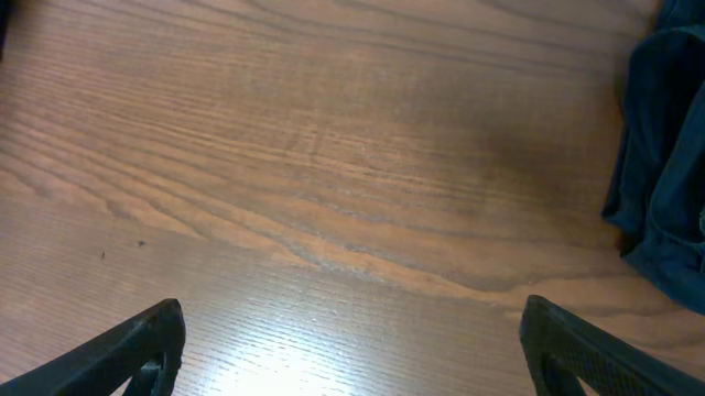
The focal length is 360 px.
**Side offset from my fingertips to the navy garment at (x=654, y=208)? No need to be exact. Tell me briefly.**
Looks like 204mm right.

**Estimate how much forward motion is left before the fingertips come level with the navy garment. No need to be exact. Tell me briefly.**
141mm or so.

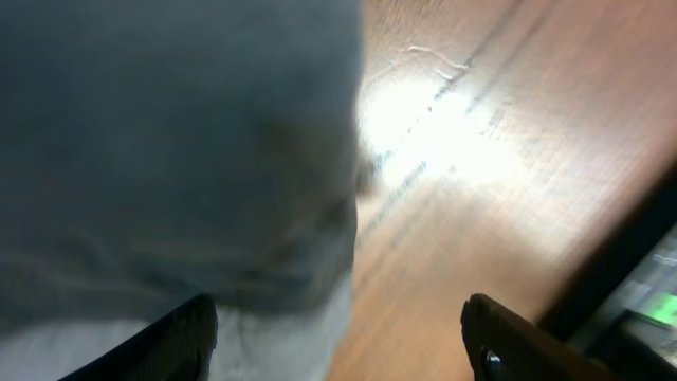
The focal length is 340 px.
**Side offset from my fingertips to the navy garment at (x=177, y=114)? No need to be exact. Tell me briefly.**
Looks like 45mm left.

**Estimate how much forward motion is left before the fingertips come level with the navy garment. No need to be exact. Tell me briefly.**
25mm or so.

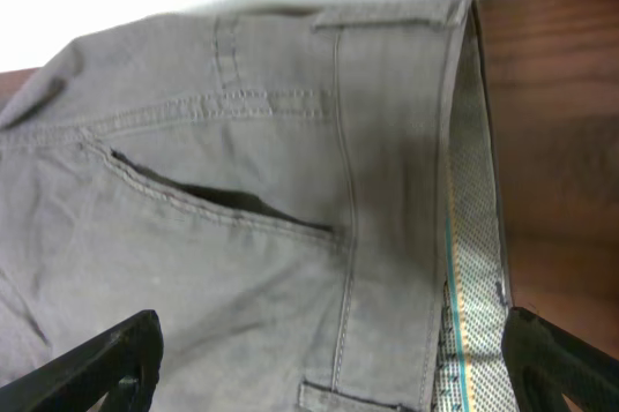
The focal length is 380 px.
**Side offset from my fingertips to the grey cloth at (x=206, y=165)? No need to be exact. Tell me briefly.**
Looks like 68mm left.

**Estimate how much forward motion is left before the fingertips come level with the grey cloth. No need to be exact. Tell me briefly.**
122mm or so.

